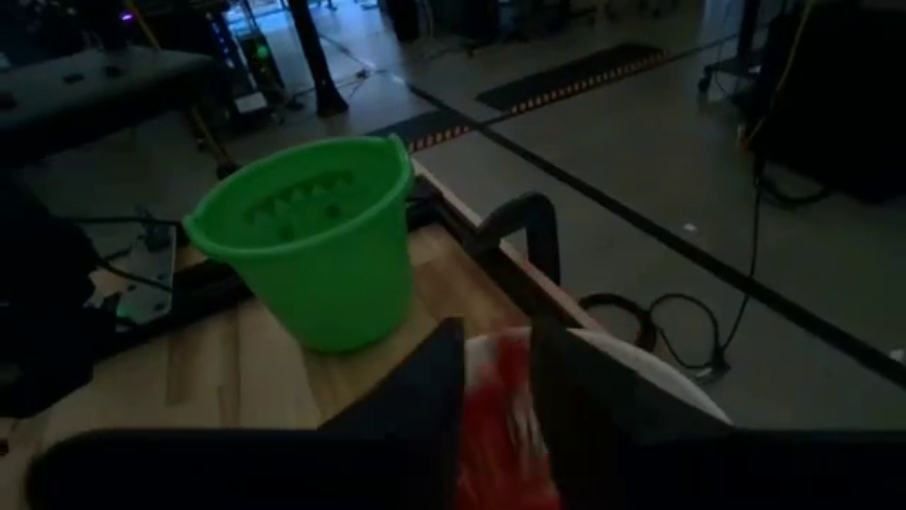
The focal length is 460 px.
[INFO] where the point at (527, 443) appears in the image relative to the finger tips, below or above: below
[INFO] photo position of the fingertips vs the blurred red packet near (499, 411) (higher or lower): higher
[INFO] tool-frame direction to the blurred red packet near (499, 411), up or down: down
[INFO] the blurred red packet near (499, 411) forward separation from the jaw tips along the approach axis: 3.0 inches
